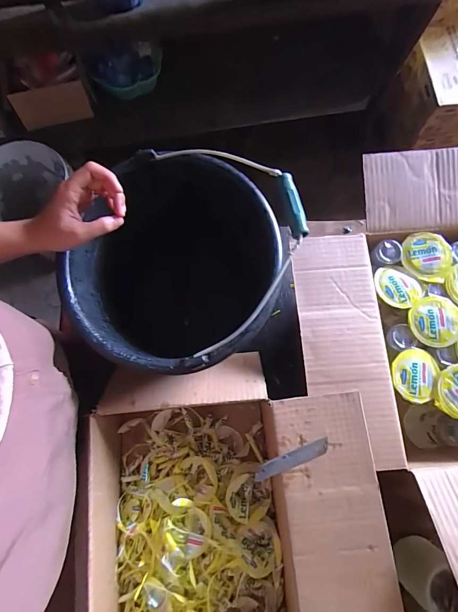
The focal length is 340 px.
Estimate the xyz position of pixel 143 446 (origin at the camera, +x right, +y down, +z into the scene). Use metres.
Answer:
(-0.137, 0.225, 0.548)

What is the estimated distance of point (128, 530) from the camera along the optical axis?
0.489m

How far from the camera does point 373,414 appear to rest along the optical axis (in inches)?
17.79

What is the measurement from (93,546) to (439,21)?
1.710m

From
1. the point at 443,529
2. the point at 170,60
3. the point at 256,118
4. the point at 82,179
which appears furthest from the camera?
the point at 256,118

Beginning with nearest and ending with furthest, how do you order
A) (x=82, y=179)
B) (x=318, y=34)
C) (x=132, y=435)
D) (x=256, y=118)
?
(x=82, y=179)
(x=132, y=435)
(x=318, y=34)
(x=256, y=118)

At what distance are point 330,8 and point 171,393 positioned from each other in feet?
3.637

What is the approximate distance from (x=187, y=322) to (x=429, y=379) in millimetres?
405

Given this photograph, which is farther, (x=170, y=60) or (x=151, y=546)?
(x=170, y=60)

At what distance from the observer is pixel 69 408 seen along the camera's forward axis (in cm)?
37.1

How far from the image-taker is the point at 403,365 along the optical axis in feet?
1.565

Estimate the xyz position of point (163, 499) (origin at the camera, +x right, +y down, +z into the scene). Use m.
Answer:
(-0.096, 0.285, 0.501)

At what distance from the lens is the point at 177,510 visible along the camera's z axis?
0.491 metres

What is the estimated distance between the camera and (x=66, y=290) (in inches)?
15.47

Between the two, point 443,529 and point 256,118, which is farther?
point 256,118

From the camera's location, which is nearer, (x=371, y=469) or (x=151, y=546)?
(x=371, y=469)

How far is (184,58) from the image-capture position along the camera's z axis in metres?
1.166

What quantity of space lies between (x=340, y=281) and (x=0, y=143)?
123.0 cm

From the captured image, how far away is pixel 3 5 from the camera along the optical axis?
76.4cm

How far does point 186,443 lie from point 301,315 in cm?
27.1

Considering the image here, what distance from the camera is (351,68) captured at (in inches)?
46.00

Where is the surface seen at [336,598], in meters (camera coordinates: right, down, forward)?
(0.126, 0.344, 0.401)

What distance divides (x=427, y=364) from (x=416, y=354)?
0.021m
